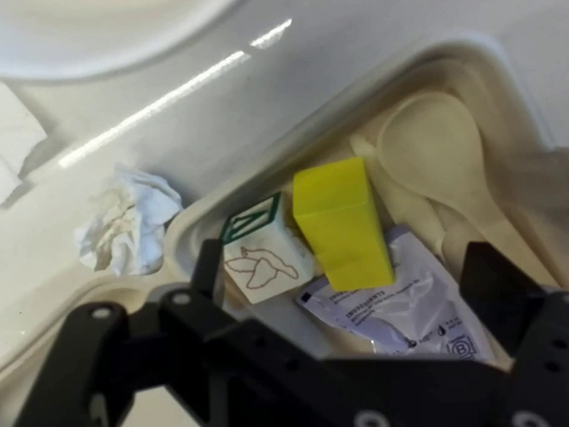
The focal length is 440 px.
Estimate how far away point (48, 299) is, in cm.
24.1
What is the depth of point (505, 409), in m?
0.07
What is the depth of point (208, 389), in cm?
10.0
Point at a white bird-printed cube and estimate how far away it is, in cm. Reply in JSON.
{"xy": [264, 267], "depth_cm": 17.5}
